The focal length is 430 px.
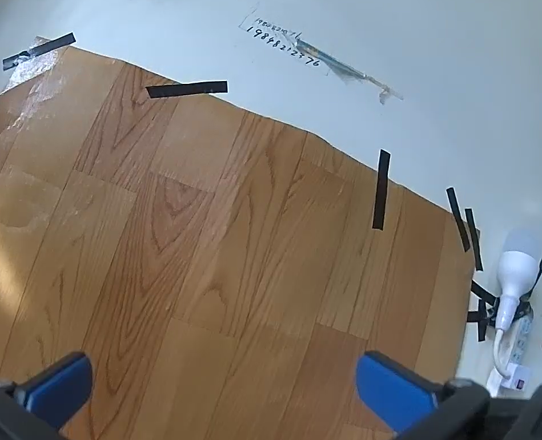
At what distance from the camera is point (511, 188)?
2.330ft

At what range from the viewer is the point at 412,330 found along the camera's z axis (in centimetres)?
58.7

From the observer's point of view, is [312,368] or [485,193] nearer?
[312,368]

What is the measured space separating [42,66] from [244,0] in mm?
319

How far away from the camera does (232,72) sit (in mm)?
574

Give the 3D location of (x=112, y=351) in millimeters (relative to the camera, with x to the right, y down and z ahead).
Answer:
(-185, 154, 460)

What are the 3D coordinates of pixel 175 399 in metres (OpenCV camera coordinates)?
(-0.112, 0.215, 0.469)

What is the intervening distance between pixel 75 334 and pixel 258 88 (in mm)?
406

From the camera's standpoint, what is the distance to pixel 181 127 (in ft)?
1.760

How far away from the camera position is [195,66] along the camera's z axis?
1.836 feet

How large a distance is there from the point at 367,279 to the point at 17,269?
1.497ft

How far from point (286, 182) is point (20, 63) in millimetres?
406

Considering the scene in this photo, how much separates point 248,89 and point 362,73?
19.9cm

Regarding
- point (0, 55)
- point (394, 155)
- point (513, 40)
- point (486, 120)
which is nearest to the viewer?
point (0, 55)

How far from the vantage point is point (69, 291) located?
17.95 inches

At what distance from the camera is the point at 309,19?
0.635 meters

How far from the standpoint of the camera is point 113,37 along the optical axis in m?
0.531

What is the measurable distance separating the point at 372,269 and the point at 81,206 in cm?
39.5

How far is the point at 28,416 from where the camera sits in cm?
7.3

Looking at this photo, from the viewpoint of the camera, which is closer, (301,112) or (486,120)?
(301,112)

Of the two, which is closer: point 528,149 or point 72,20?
point 72,20

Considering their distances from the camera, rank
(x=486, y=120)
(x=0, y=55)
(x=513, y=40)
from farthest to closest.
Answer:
1. (x=513, y=40)
2. (x=486, y=120)
3. (x=0, y=55)

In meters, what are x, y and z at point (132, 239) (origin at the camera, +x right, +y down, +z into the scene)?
(-0.166, 0.023, 0.491)
